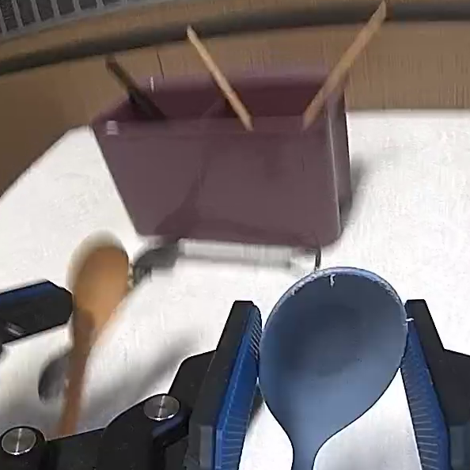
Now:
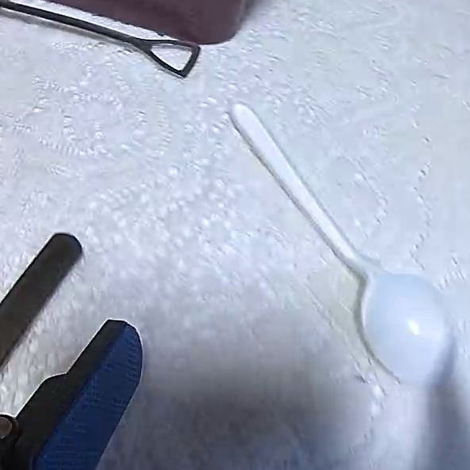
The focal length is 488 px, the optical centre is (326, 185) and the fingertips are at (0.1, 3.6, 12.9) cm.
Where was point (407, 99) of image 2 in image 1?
[465, 244]
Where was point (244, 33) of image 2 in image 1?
[347, 232]
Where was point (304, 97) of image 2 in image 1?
[393, 267]
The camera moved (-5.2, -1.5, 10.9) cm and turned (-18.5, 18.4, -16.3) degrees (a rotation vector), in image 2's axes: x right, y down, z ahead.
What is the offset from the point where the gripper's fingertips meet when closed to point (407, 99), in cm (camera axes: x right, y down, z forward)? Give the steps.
In image 1: (465, 244)
Lens distortion: small
Without the rotation = (465, 244) rotated by (18.5, -18.4, 16.3) degrees = (307, 100)
Disparity in x = 307 - 407 = -100 px
Pixels from centre = 307 - 326 = -19 px
Depth = (focal length * move right - pixels from centre * move ahead) / disparity = (488 * (-5.2) - (-19) * 10.9) / (-100) = (-2537.6 - (-207.1)) / (-100) = -2330.5 / (-100) = 23.3 cm
Right of the camera = (x - centre x) * depth / focal length = (407 - 326) * 23.3 / 488 = 3.9 cm
Down from the camera = (y - centre y) * depth / focal length = (99 - 185) * 23.3 / 488 = -4.1 cm
Offset = (right, down, depth) - fingertips = (3.9, -4.1, 23.3) - (0.1, 3.6, 12.9) = (3.8, -7.7, 10.4) cm
If I closed now, would that point be between the fingertips? no
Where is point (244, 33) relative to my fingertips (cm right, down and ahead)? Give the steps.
In image 1: (347, 232)
Lens distortion: small
Without the rotation = (347, 232) rotated by (18.5, -18.4, 16.3) degrees = (195, 52)
Disparity in x = 195 - 244 = -49 px
Pixels from centre = 195 - 326 = -131 px
Depth = (focal length * move right - pixels from centre * move ahead) / disparity = (488 * (-5.2) - (-131) * 10.9) / (-49) = (-2537.6 - (-1427.9)) / (-49) = -1109.7 / (-49) = 22.6 cm
Right of the camera: about -4.0 cm
Down from the camera: about -7.4 cm
Offset = (right, down, depth) - fingertips = (-4.0, -7.4, 22.6) - (0.1, 3.6, 12.9) = (-4.1, -11.0, 9.7) cm
If I closed now, would that point be between the fingertips? no
